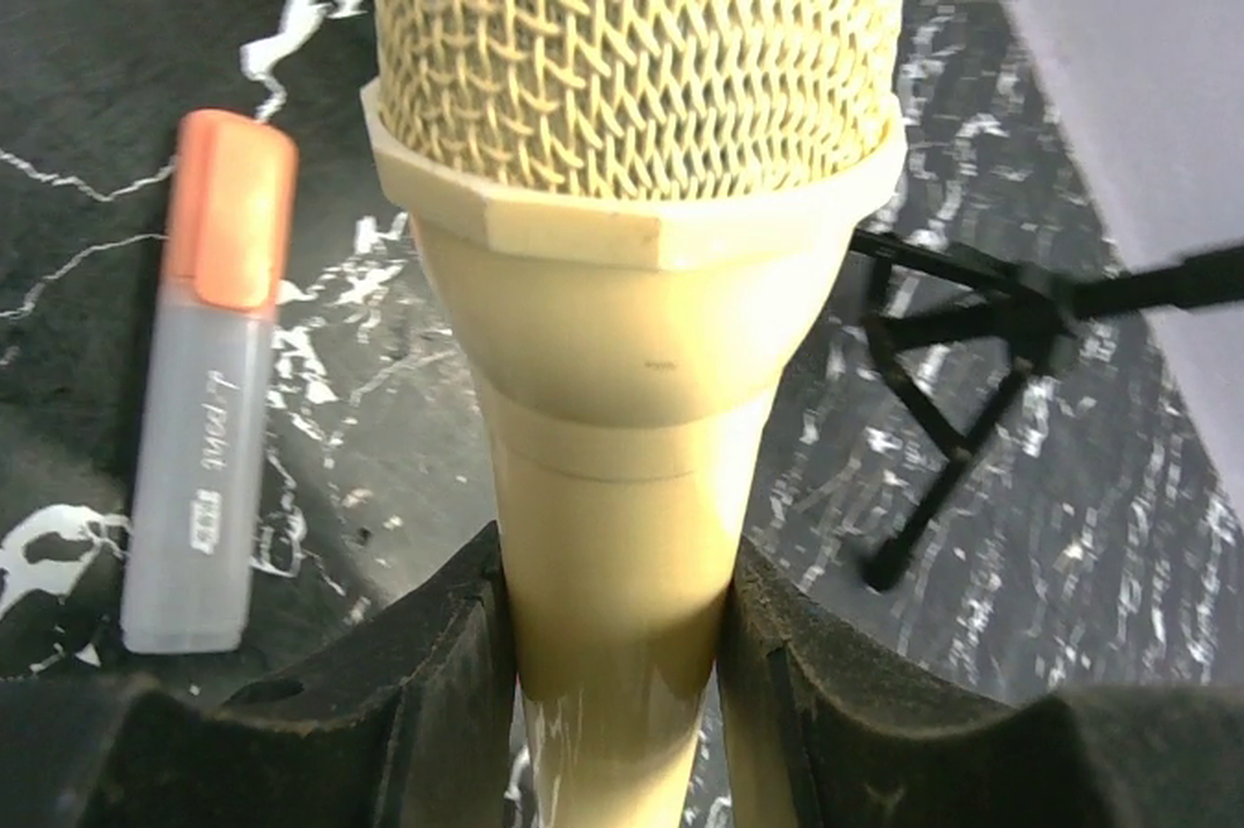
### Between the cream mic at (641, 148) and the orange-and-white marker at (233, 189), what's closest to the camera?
cream mic

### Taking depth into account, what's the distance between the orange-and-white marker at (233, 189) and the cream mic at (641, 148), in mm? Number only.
140

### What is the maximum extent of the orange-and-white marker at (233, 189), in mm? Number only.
116

